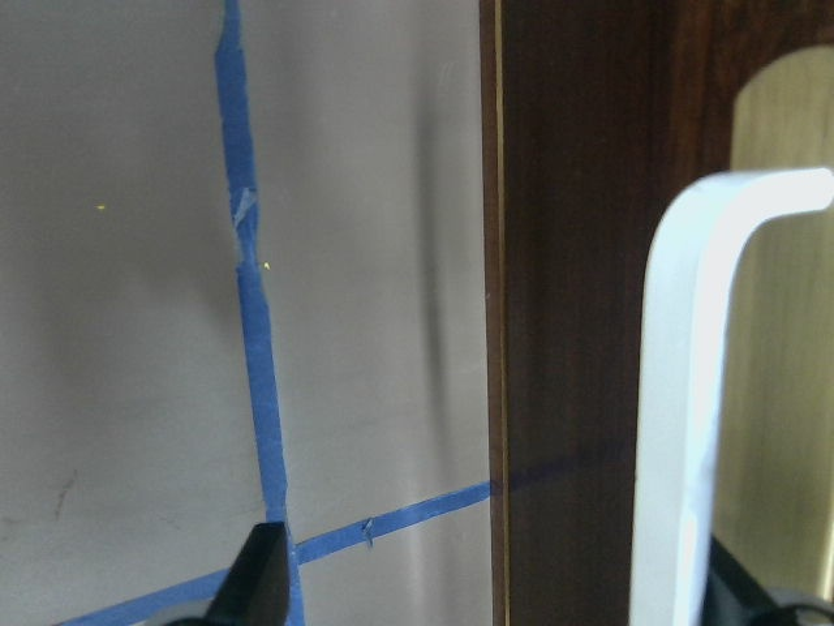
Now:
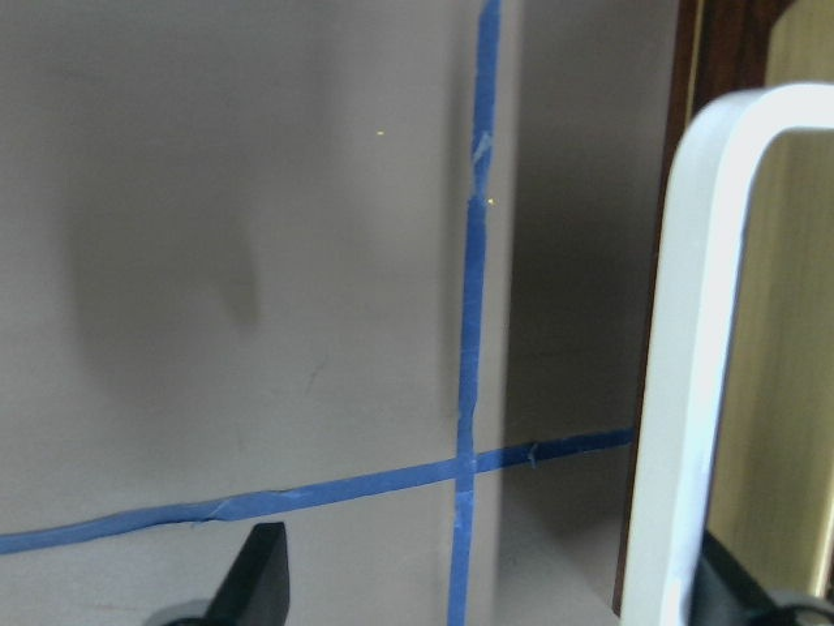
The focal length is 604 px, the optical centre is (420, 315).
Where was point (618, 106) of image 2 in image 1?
[415, 137]
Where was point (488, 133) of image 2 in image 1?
[249, 189]
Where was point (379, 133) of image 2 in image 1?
[99, 208]
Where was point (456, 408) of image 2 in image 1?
[262, 500]
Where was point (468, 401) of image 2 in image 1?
[275, 489]
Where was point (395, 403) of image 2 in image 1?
[179, 508]
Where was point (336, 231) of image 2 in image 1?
[61, 328]
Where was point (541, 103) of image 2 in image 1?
[314, 146]
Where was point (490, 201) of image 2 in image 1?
[265, 265]
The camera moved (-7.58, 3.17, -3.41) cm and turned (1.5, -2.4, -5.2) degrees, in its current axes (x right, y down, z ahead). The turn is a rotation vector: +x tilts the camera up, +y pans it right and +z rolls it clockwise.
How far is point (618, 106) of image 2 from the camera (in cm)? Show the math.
Same point in image 1: (415, 137)
Lens distortion: small
Without the rotation = (415, 137) rotated by (-1.5, 2.4, 5.2) degrees = (456, 155)
Disparity in x = 456 - 618 = -162 px
Pixels from centre = 456 - 420 = 36 px
Depth = (focal length * move right - pixels from centre * move ahead) / disparity = (604 * (-7.58) - 36 * (-3.41)) / (-162) = (-4578.32 - (-122.76)) / (-162) = -4455.56 / (-162) = 27.5 cm
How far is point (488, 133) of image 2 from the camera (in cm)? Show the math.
Same point in image 1: (249, 189)
Lens distortion: small
Without the rotation = (249, 189) rotated by (-1.5, 2.4, 5.2) degrees = (288, 193)
Disparity in x = 288 - 488 = -200 px
Pixels from centre = 288 - 420 = -132 px
Depth = (focal length * move right - pixels from centre * move ahead) / disparity = (604 * (-7.58) - (-132) * (-3.41)) / (-200) = (-4578.32 - 450.12) / (-200) = -5028.44 / (-200) = 25.1 cm
